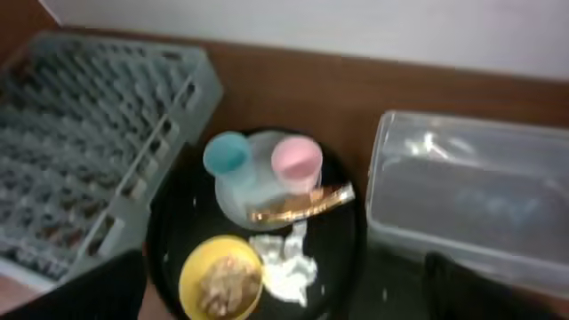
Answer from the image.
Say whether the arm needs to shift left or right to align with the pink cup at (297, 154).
right
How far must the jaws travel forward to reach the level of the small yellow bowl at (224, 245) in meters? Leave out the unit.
0.270
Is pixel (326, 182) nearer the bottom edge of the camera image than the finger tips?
no
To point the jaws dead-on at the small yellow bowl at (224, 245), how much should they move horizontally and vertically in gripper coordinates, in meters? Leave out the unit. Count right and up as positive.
(-0.089, -0.229)
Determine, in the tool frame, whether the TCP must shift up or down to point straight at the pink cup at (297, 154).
down
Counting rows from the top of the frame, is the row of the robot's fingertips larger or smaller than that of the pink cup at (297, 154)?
larger
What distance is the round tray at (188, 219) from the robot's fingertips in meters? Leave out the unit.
0.448
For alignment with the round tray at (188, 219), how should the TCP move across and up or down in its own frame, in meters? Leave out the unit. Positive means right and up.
(-0.166, -0.234)
